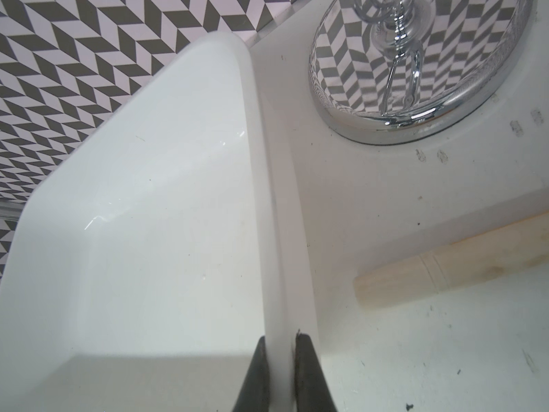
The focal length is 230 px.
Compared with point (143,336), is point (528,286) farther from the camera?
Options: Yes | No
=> No
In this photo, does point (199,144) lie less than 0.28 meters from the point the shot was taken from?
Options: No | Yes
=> Yes
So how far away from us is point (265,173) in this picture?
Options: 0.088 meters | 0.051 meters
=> 0.088 meters
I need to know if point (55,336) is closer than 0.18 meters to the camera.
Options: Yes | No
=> No
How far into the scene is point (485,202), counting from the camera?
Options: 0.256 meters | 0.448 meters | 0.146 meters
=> 0.146 meters
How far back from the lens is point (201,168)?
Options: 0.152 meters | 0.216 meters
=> 0.216 meters
